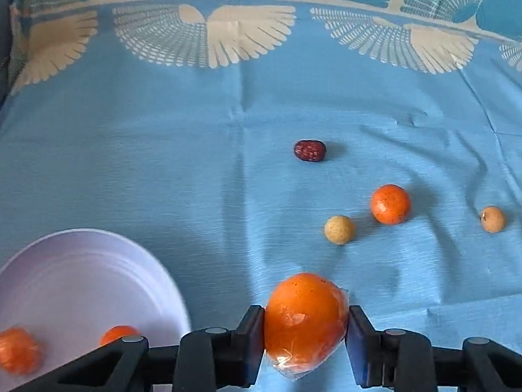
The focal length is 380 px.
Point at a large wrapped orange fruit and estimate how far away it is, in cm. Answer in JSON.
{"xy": [306, 321], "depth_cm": 13.2}
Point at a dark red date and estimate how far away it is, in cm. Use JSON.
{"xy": [309, 150], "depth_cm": 37.1}
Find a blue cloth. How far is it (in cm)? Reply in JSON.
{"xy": [165, 167], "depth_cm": 35.5}
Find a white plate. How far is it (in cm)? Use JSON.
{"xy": [62, 259], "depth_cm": 27.5}
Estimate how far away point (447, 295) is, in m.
0.317
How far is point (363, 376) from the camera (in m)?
0.107
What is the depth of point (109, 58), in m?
0.427
